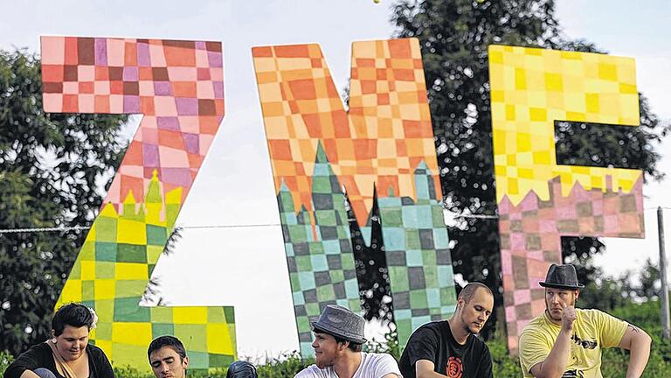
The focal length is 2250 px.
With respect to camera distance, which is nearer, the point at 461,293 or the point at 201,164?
the point at 461,293

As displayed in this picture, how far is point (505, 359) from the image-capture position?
2042 centimetres

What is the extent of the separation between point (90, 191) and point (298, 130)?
14.4 m

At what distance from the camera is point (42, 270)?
1172 inches

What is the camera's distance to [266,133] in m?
18.0

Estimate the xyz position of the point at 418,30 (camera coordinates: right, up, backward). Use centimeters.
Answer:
(118, 227, -3222)

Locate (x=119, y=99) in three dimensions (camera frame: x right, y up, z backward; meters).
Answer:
(-1.69, 0.70, -17.64)

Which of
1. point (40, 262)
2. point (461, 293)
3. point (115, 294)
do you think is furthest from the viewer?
point (40, 262)

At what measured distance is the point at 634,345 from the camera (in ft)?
37.9

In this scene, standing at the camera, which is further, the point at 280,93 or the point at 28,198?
the point at 28,198

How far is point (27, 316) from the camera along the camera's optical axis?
29719 mm

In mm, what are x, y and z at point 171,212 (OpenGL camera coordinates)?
(-1280, -181, -17609)

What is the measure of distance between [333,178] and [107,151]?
46.7 feet

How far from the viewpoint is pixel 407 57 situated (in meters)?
19.0

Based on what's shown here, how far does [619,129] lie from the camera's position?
32375 mm

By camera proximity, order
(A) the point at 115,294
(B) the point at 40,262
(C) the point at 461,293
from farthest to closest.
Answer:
1. (B) the point at 40,262
2. (A) the point at 115,294
3. (C) the point at 461,293

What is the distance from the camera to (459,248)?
31047mm

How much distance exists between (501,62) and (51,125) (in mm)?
13028

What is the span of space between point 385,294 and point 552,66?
11.6 meters

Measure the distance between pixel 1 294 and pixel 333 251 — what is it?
12.6 meters

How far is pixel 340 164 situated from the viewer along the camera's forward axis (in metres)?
18.4

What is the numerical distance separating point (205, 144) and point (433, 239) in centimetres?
215

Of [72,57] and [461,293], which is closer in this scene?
[461,293]
